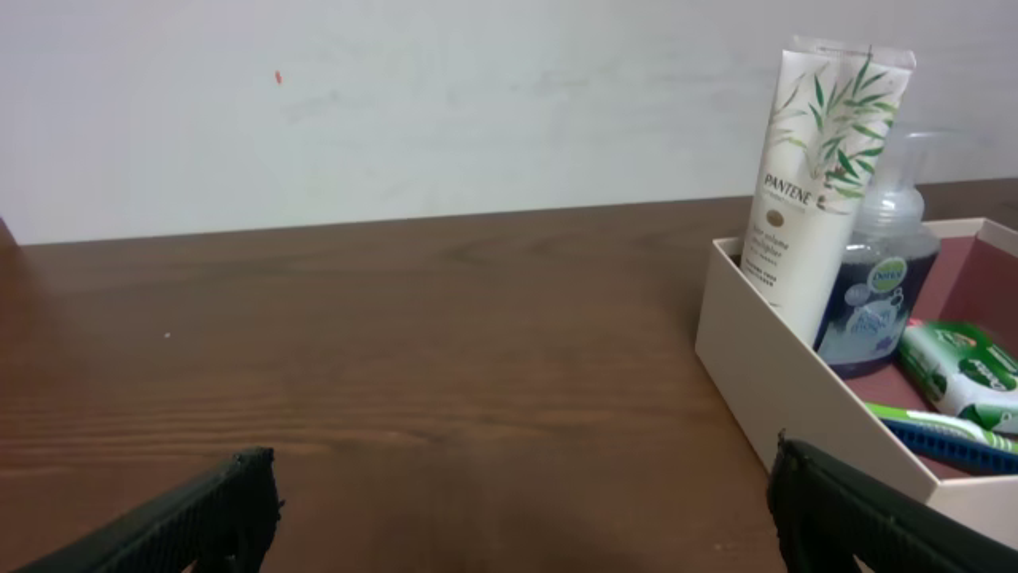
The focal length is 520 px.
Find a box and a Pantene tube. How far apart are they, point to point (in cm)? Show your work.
Box: pixel (786, 395), depth ≈ 25.9 cm
Pantene tube: pixel (843, 80), depth ≈ 23.5 cm
Offset in the image plane ≈ 15.0 cm
Depth offset = 25.9 - 23.5 = 2.4 cm
Total distance = sqrt(offset in the image plane^2 + depth offset^2) = sqrt(15.0^2 + 2.4^2) = 15.2 cm
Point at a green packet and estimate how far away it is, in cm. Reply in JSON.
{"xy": [963, 371], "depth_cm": 30.2}
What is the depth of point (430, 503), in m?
0.283
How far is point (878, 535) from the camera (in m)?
0.061
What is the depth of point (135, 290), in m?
0.499
